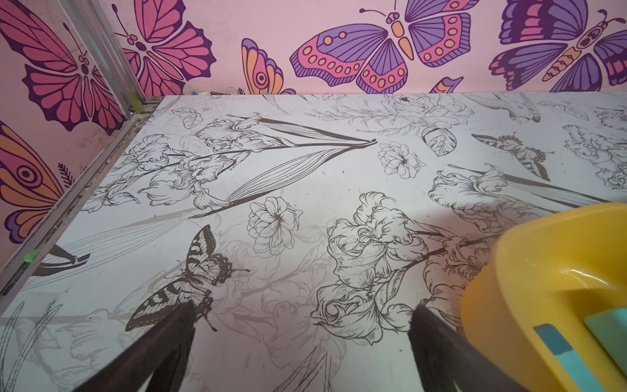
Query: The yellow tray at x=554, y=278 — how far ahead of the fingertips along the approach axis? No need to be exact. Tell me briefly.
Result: 7 centimeters more.
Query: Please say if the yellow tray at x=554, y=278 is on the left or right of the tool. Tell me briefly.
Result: Pretty sure it's right.
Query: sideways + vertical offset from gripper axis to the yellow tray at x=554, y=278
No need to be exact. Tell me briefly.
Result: Move 20 centimeters right and 5 centimeters down.
